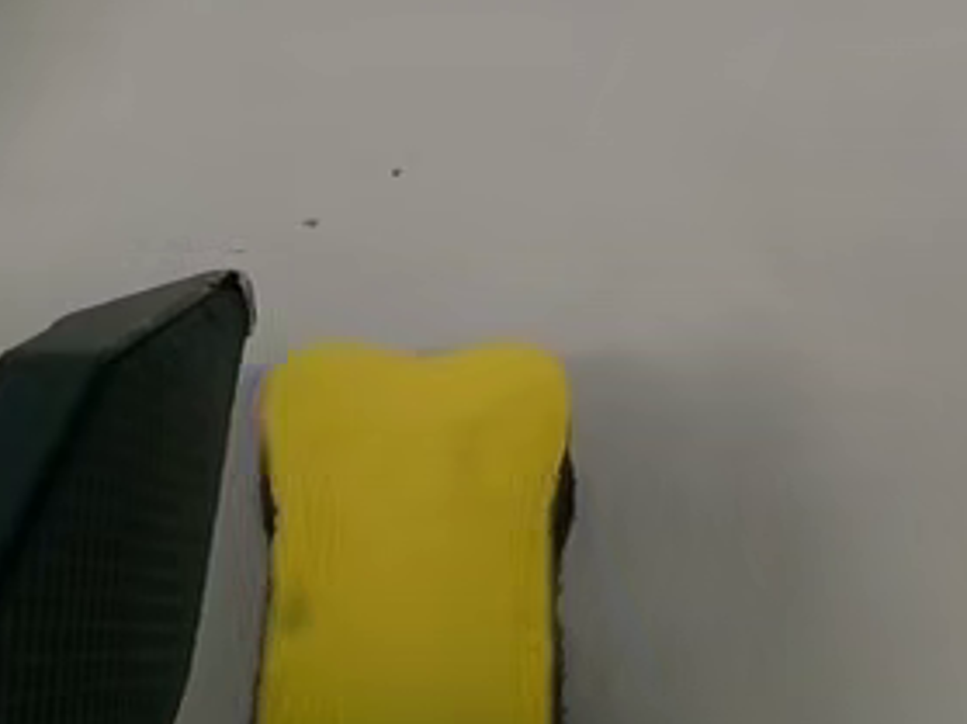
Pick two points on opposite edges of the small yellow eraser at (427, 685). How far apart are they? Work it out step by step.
Real size ≈ 3.1 cm
Edges: (254, 685), (559, 685)
Size in pixels = 559 - 254 = 305 px
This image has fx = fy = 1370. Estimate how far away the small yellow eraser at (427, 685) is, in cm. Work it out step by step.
Depth = focal length × real size / size in pixels = 1370 × 3.1 / 305 = 13.9 cm
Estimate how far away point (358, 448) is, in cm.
15.4
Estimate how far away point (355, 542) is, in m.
0.148
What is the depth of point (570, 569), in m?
0.165
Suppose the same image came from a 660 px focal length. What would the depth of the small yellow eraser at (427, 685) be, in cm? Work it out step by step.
Depth = focal length × real size / size in pixels = 660 × 3.1 / 305 = 6.7 cm
